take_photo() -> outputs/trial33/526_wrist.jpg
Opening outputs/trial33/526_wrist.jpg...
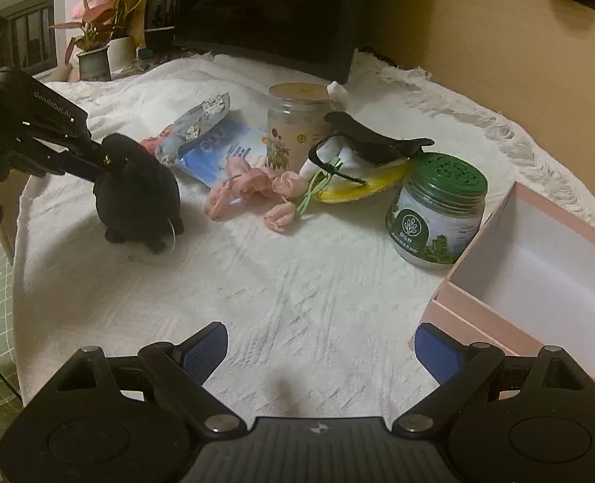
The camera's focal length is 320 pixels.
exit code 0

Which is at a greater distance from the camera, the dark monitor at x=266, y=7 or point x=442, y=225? dark monitor at x=266, y=7
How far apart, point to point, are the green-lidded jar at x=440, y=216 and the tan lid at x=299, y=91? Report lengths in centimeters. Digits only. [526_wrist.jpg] 19.0
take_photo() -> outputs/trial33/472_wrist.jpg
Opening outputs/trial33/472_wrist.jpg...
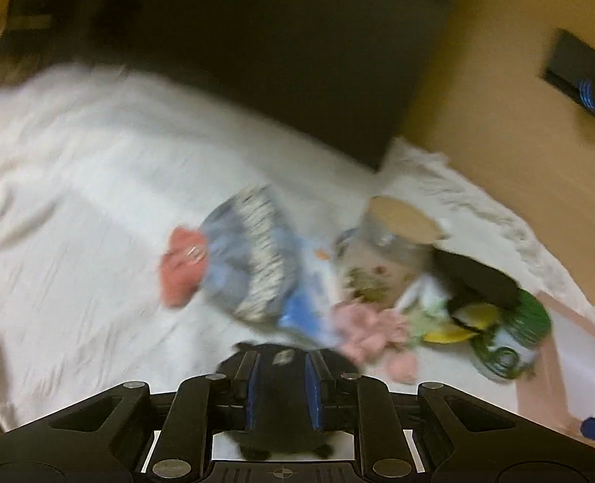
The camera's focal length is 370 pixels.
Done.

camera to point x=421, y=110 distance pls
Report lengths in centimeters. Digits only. 50.7
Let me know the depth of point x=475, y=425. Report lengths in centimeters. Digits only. 7.2
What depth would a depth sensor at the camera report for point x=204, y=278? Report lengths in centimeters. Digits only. 29.9
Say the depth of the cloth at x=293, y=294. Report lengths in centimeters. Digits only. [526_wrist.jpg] 23.7
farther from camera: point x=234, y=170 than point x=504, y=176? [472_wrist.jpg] no
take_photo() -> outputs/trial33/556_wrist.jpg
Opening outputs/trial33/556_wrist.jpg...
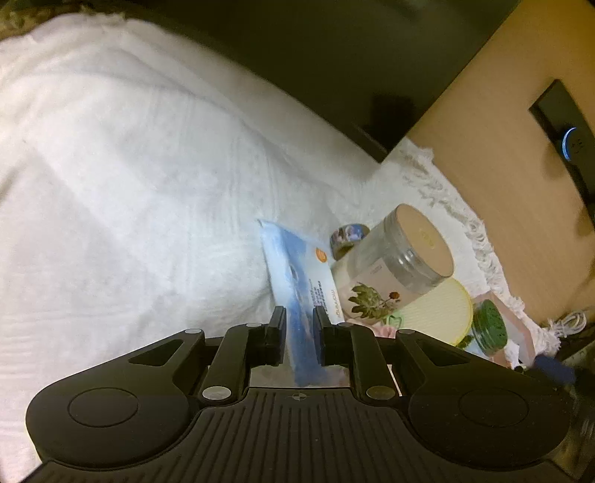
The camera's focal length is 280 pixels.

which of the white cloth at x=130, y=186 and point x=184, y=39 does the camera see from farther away point x=184, y=39
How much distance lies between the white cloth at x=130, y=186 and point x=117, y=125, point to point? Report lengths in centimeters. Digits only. 6.5
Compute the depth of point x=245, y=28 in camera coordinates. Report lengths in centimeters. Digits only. 24.5
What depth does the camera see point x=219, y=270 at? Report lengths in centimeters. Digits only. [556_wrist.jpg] 20.4
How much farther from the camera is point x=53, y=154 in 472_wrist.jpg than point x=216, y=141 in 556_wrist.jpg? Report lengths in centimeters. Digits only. 15.1
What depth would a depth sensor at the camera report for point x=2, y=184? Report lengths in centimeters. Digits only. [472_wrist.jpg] 36.3
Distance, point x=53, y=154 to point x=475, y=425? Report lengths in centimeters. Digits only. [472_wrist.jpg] 49.7
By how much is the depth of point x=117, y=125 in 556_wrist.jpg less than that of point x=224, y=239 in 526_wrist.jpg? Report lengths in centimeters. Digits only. 8.5
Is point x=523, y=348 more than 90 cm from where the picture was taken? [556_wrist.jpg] no
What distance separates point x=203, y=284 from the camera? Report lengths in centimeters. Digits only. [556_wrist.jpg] 19.5
